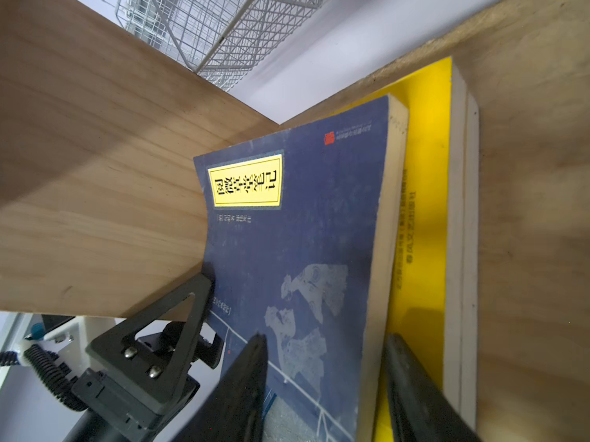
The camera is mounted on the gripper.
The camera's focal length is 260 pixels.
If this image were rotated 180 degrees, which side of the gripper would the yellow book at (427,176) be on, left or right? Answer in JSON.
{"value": "left"}
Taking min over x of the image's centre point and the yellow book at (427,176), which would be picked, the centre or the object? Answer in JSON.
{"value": "the centre"}
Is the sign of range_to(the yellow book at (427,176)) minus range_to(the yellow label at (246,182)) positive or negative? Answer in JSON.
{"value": "negative"}
